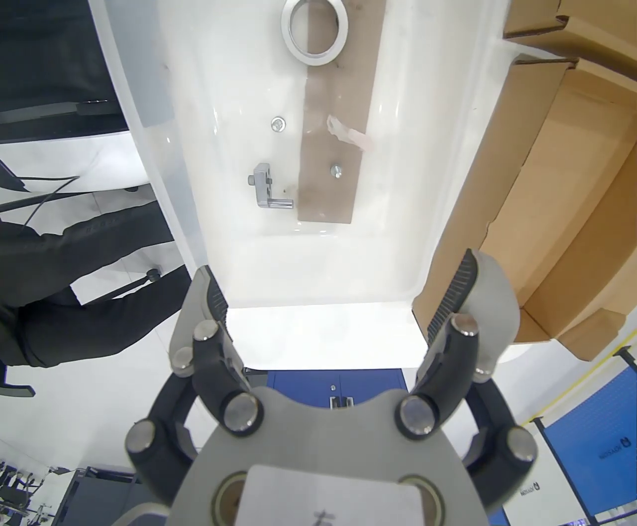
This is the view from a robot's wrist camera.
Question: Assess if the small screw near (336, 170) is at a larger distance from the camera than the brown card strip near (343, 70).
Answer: yep

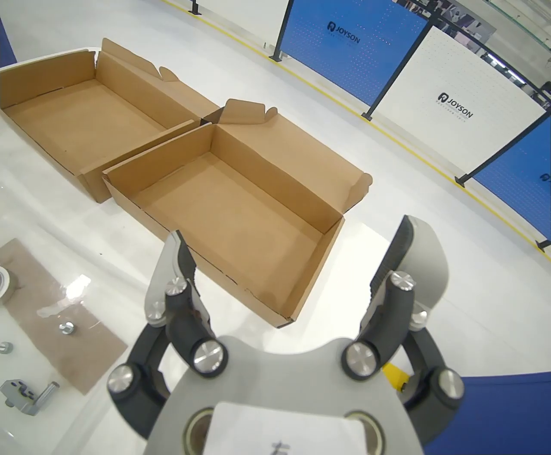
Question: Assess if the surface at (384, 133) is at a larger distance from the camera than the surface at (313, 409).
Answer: yep

